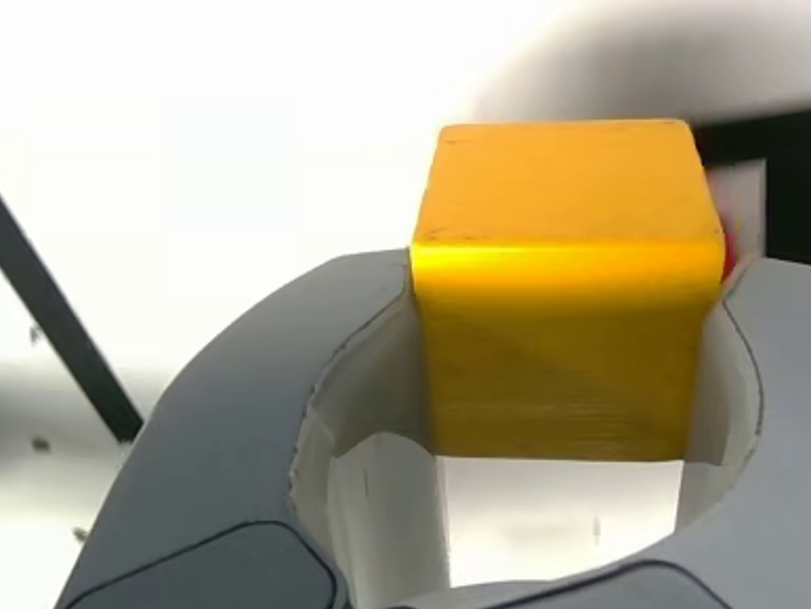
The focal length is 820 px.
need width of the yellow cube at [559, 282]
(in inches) 1.5 inches
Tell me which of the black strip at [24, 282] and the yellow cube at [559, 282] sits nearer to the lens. The yellow cube
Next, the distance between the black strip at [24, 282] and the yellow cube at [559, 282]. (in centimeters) 26.9 centimeters
